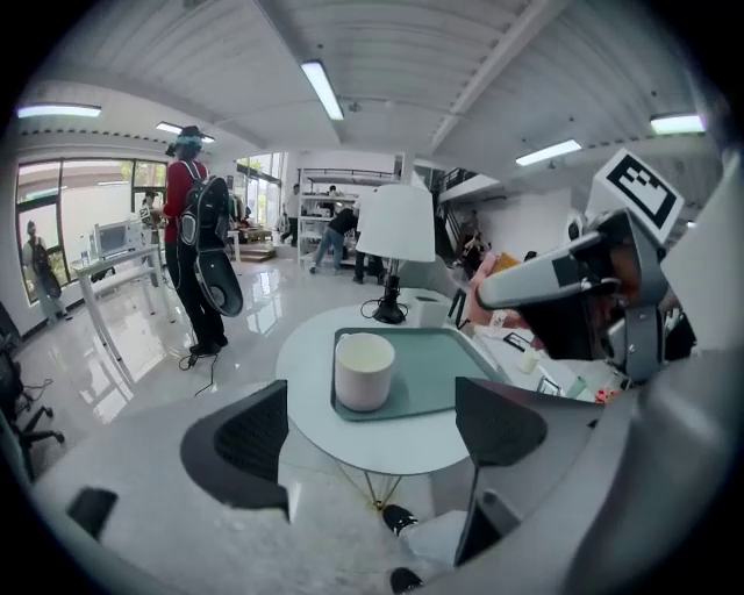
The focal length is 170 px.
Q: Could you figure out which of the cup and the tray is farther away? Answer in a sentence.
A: Given the cup and the tray, the farther one from the lens is the tray.
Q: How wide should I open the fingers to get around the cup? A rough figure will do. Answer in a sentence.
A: Side to side, the width of the cup is about 0.07 meters.
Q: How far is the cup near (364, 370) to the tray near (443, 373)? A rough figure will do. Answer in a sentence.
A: The distance of the cup from the tray is about 0.21 meters.
